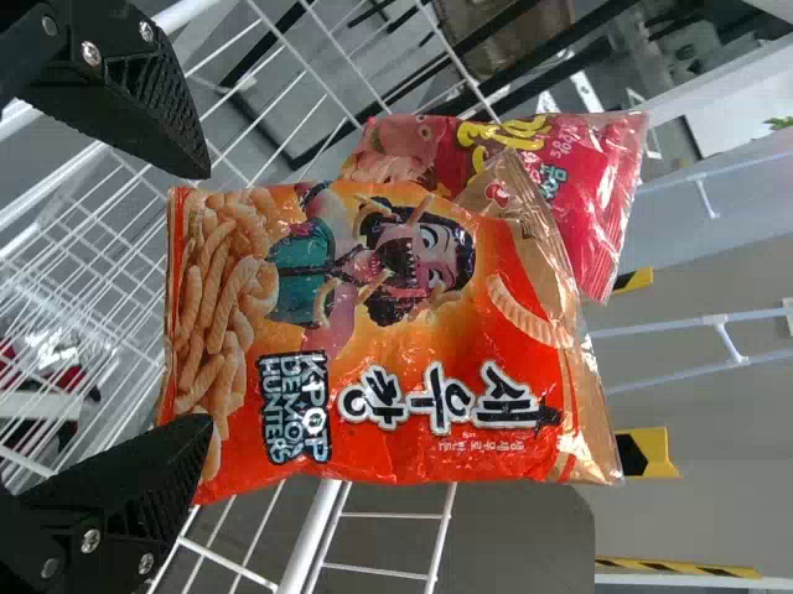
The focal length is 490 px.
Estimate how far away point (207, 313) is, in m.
0.239
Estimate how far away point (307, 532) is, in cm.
28.4
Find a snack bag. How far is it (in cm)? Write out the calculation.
Location: (381, 333)
Edge pixels: (166, 337), (580, 317)
Span in the image = sqrt((580 - 166)^2 + (337 - 317)^2) = 414 px
Real span: about 20.4 cm
Distance = focal length * real span / span in the image = 490 * 20.4 / 414 = 24.1 cm
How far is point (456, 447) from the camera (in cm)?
22.1
